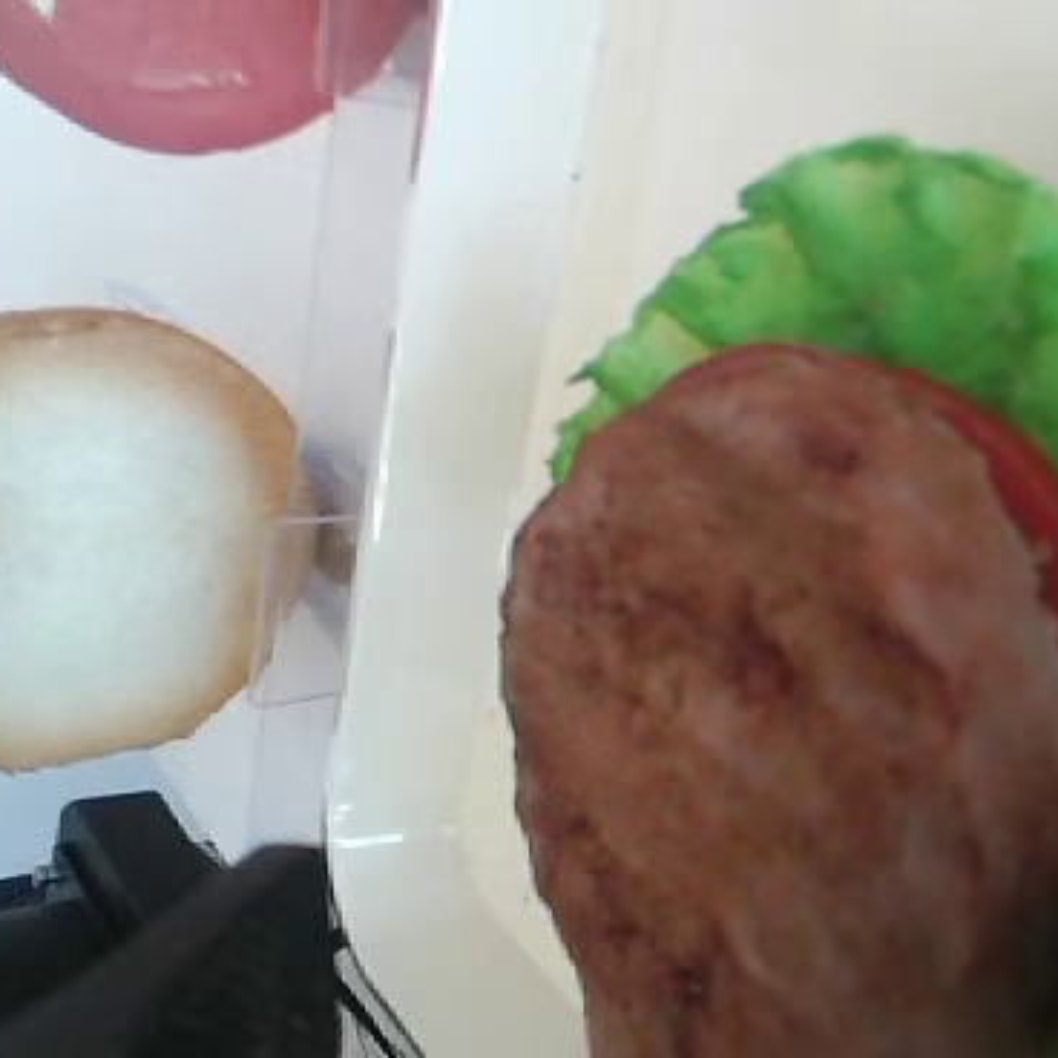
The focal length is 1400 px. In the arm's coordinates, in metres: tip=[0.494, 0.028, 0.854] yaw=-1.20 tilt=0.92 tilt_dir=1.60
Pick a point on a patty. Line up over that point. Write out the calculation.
Patty: at (792, 835)
Going straight down, the gripper lands at: (762, 916)
Offset right in the picture ~ 0.002 m
Offset up in the picture ~ 0.008 m
Picture right, in the arm's axes = (cos(yaw), sin(yaw)) = (cos(-1.20), sin(-1.20)) = (0.362, -0.932)
Picture up, in the arm's axes = (-sin(yaw), cos(yaw)) = (0.932, 0.362)
Move = offset right * picture right + offset up * picture up = 0.002 * (0.362, -0.932) + 0.008 * (0.932, 0.362) = (0.008, 0.001) m
New position = tip + move = (0.494, 0.028) + (0.008, 0.001) = (0.502, 0.029) m
Distance to move = sqrt(0.008**2 + 0.001**2) = 0.008 m
Lined up already (within 0.02 m)? 0.008 < 0.02, so yes
